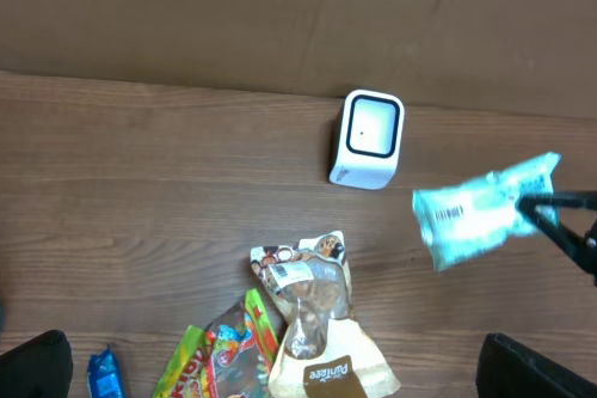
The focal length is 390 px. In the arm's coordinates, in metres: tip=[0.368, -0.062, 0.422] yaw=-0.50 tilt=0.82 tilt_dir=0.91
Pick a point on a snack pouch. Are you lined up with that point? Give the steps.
Snack pouch: pixel (331, 369)
Going straight down, the gripper lands at: (214, 355)
Gap right in the picture ≈ 0.145 m
Gap up in the picture ≈ -0.015 m
Picture right, in the arm's axes = (cos(yaw), sin(yaw)) = (cos(-0.50), sin(-0.50)) = (0.878, -0.479)
Picture up, in the arm's axes = (-sin(yaw), cos(yaw)) = (0.479, 0.878)
Move = gap right × picture right + gap up × picture up = 0.145 × (0.878, -0.479) + (-0.015) × (0.479, 0.878) = (0.120, -0.083) m
Target = tip + move = (0.368, -0.062) + (0.120, -0.083) = (0.488, -0.145) m
Distance to move = √(0.120² + (-0.083)²) = 0.146 m
Lined up (within 0.02 m)? 0.146 ≥ 0.02, so no
